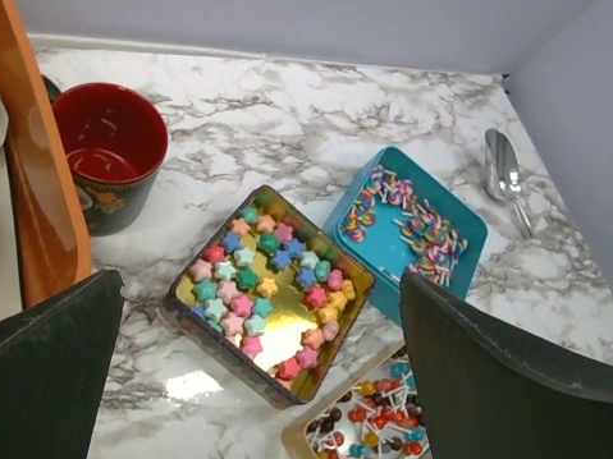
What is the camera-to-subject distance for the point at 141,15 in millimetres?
583

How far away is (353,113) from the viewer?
2.458ft

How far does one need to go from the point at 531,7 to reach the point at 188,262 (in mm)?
694

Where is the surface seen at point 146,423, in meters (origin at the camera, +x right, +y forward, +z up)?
(-0.144, 0.445, -0.175)

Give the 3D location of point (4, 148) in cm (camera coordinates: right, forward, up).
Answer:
(-28.0, 44.5, 7.5)

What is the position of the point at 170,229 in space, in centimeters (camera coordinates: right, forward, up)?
(-14.7, 53.4, 0.0)

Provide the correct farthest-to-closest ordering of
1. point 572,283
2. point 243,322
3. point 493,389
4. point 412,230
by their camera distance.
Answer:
point 572,283, point 412,230, point 243,322, point 493,389

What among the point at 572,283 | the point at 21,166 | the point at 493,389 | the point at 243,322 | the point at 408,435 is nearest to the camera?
the point at 493,389

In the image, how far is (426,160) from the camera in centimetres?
78.0

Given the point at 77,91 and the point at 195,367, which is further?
the point at 195,367

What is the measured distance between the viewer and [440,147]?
811 millimetres

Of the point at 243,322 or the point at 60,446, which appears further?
the point at 243,322

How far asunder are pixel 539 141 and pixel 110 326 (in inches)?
40.06

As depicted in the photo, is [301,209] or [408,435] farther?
[301,209]

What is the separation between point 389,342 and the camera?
606mm

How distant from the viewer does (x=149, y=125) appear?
46.5cm

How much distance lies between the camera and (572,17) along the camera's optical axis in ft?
2.925

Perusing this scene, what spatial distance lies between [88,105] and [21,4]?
0.179 metres

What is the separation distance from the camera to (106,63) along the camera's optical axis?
584 millimetres

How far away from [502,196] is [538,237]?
3.50 inches

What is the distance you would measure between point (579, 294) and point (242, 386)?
0.587 meters

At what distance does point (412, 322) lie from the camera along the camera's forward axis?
13.5cm

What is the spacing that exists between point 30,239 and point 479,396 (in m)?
0.425
